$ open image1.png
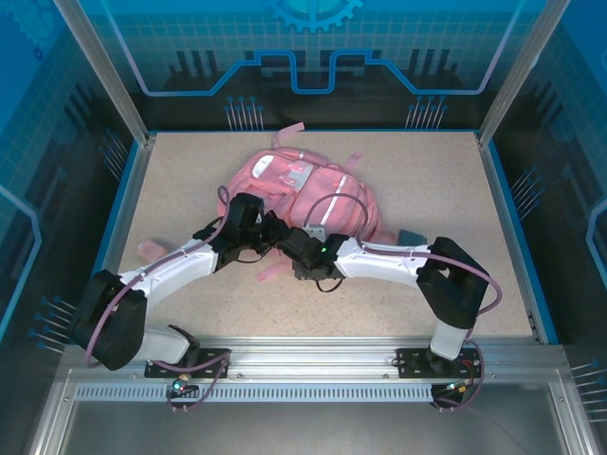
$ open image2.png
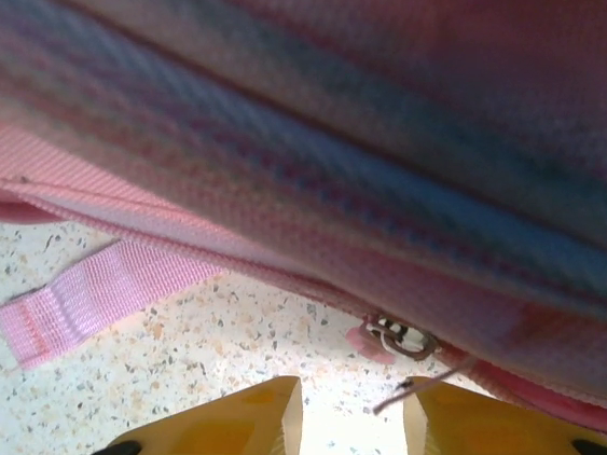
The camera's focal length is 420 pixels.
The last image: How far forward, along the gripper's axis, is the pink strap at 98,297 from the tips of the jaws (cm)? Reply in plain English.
That'd be 6.0 centimeters.
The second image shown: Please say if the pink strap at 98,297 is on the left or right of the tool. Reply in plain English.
For the pink strap at 98,297, it's left.
